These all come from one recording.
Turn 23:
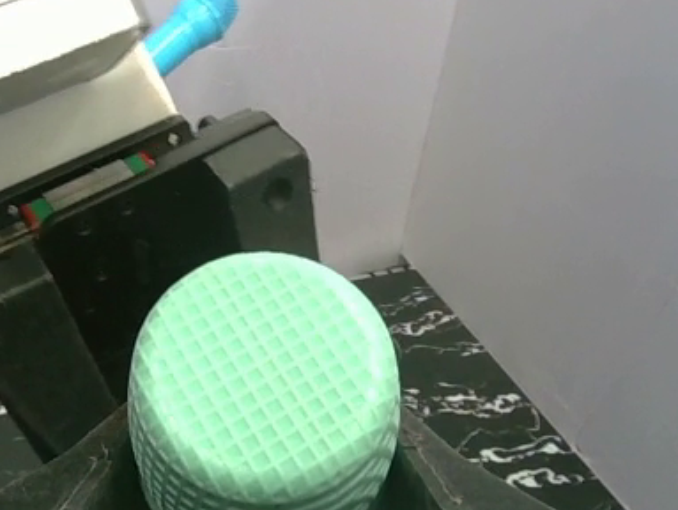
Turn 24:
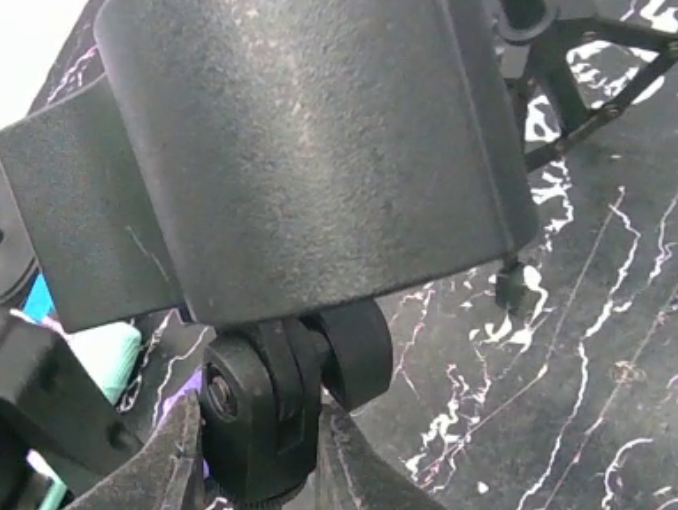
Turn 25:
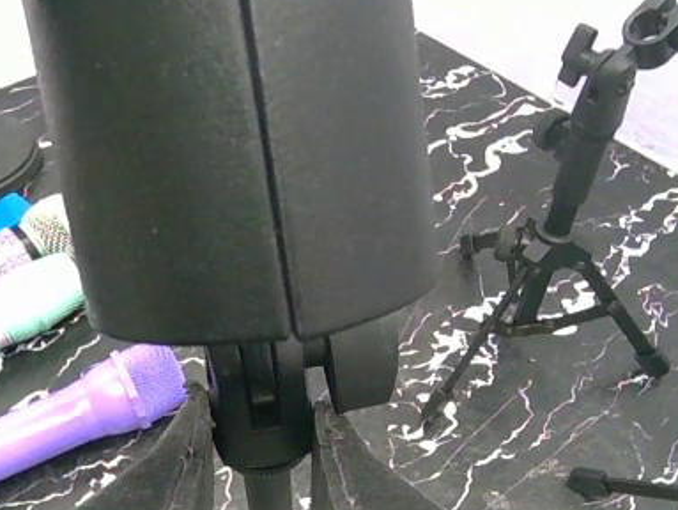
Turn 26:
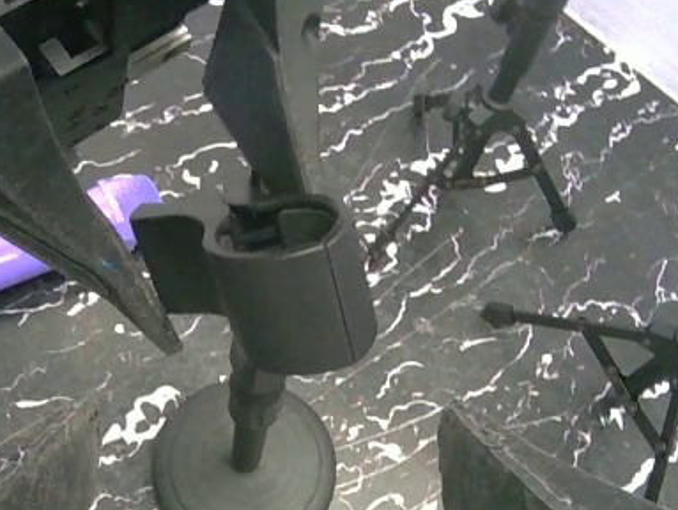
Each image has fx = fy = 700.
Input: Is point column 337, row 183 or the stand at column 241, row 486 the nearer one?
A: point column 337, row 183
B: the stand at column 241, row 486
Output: B
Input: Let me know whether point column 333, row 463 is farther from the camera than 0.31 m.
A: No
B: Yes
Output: B
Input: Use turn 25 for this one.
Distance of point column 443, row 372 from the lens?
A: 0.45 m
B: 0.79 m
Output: A
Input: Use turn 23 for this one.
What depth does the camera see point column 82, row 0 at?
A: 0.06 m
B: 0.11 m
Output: B
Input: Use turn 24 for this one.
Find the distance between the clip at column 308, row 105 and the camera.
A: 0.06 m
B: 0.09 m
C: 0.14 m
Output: B
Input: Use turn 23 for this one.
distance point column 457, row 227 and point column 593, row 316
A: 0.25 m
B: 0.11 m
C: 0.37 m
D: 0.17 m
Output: A
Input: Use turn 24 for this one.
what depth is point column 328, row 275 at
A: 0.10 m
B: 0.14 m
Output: A
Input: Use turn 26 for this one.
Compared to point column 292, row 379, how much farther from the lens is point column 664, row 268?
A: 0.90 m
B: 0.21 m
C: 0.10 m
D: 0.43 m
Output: C
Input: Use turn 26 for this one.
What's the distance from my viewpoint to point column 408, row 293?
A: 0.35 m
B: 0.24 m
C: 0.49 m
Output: C
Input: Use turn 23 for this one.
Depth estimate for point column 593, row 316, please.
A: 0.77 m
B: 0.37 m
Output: A
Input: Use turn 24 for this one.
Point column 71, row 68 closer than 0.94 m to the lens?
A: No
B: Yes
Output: B
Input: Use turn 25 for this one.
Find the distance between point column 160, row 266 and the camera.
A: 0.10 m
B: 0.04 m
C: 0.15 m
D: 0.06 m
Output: A
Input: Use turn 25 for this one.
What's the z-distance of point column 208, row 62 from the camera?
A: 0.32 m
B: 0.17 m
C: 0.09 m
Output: C
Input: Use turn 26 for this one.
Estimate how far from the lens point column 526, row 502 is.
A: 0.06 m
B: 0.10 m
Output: B
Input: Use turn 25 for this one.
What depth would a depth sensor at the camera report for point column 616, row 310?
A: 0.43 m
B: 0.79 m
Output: A
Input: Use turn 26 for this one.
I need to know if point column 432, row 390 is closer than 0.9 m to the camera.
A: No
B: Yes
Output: B
